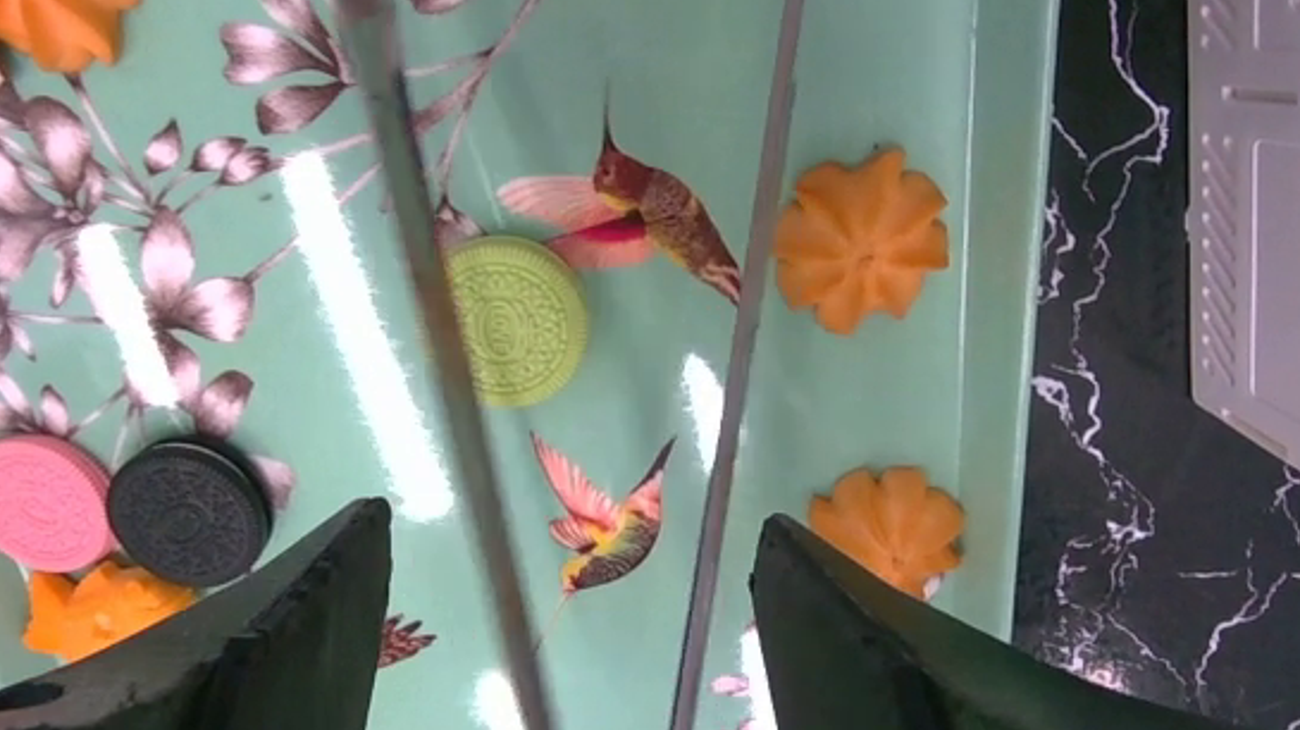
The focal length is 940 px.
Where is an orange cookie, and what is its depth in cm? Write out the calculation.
Position in the image: (862, 234)
Endpoints: (778, 261), (943, 224)
Apparent size = sqrt((943 - 778)**2 + (261 - 224)**2) = 169 px
Physical size ~ 4.0 cm
Distance from the camera = focal length * physical size / apparent size = 940 * 4.0 / 169 = 22.2 cm
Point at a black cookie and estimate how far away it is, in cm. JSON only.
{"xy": [189, 509], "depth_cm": 26.1}
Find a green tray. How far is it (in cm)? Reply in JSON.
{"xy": [633, 5], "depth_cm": 21.2}
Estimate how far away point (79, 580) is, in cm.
28.9
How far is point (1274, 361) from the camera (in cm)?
21.2
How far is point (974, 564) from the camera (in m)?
0.259
